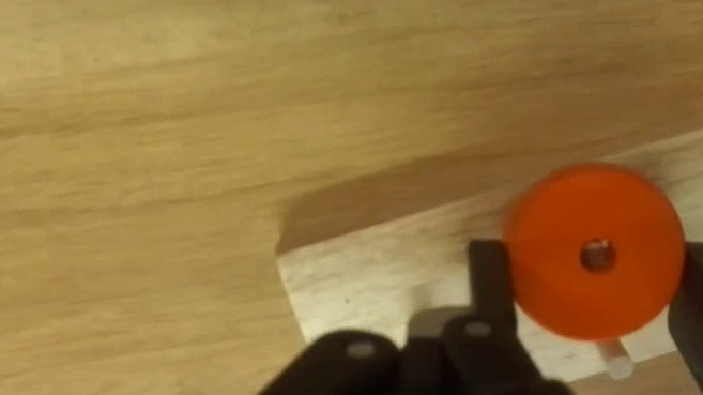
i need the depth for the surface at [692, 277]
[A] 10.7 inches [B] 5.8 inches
[B] 5.8 inches
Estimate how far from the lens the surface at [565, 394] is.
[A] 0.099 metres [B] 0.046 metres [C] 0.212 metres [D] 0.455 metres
[A] 0.099 metres
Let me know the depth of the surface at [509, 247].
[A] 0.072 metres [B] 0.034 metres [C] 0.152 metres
[C] 0.152 metres
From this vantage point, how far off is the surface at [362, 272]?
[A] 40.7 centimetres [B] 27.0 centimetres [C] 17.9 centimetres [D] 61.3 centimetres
[C] 17.9 centimetres
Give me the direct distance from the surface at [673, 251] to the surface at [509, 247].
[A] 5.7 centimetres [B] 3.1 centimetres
[B] 3.1 centimetres
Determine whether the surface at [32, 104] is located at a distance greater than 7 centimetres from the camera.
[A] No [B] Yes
[B] Yes
